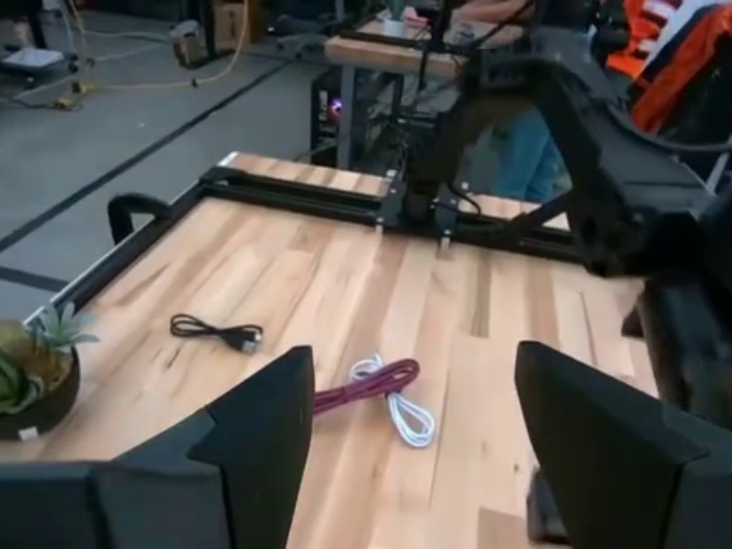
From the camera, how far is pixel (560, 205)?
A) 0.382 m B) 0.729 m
B

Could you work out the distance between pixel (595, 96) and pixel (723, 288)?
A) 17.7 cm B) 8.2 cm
A

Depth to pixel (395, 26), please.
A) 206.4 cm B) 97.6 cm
A

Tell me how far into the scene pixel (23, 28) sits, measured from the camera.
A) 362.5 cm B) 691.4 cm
A

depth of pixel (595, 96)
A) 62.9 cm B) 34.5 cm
B

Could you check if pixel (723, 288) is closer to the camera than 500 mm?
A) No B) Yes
B

